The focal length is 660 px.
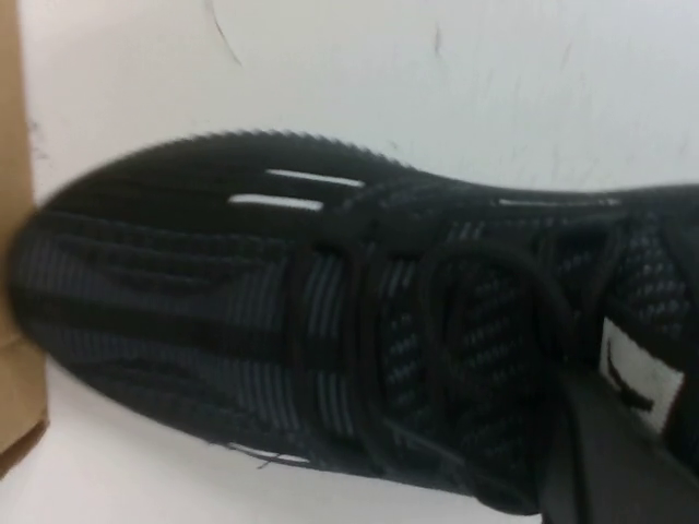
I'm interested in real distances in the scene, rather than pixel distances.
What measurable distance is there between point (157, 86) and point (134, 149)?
0.073 feet

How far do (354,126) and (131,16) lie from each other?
80 millimetres

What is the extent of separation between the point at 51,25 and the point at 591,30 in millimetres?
174

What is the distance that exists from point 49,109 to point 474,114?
14.2 cm

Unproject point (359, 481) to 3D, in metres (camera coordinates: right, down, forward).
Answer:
(0.006, 0.080, 0.250)

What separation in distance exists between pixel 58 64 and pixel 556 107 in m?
0.17

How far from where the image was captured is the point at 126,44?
0.22m

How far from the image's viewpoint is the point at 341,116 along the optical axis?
0.22 metres

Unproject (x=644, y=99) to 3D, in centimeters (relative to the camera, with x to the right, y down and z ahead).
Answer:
(9.6, -5.5, 21.2)

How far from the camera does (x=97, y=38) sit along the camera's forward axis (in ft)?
0.72

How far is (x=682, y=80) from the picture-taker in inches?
8.28

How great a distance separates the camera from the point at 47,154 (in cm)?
22.8

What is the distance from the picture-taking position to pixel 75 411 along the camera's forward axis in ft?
0.82

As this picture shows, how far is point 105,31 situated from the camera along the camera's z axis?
21.8cm

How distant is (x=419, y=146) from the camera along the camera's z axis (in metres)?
0.22

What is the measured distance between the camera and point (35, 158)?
0.23 metres

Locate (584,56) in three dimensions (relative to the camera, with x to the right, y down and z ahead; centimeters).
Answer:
(7.6, -6.8, 21.1)

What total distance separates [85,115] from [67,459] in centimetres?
12.9
